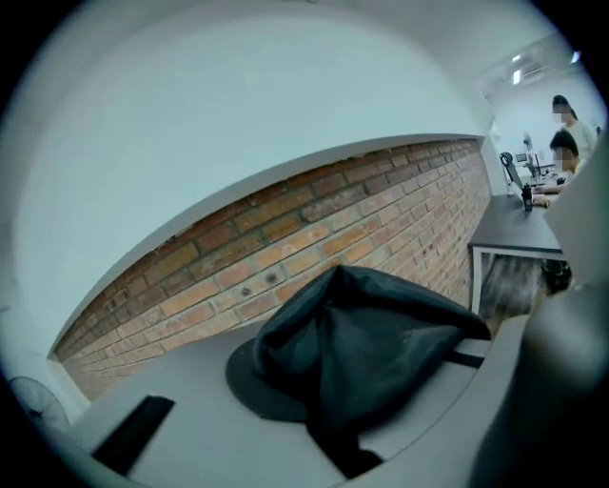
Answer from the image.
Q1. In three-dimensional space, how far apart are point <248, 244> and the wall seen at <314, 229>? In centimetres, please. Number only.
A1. 19.0

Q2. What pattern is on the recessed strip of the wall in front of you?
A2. Rows of bricks

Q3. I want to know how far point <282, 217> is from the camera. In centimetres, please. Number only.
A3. 39.3

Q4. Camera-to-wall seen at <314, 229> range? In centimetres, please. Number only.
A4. 41.6

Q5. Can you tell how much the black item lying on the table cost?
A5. No, I can't tell its price from what I see.

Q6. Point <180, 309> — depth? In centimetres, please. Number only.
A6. 33.2

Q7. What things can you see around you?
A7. A black fabric-like item, tables, walls, two people, a dark bottle, a fan and ceiling lights

